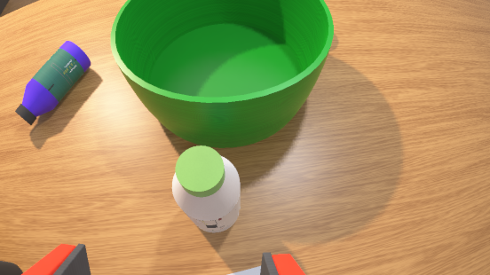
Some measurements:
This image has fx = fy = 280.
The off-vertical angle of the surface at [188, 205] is 28°.
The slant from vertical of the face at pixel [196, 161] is 90°.
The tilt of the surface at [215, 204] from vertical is 28°.
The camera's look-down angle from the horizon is 63°.
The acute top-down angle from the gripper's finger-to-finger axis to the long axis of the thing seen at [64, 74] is 59°.
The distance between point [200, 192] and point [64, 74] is 26.5 cm.
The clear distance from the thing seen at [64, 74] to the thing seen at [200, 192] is 21.5 cm.
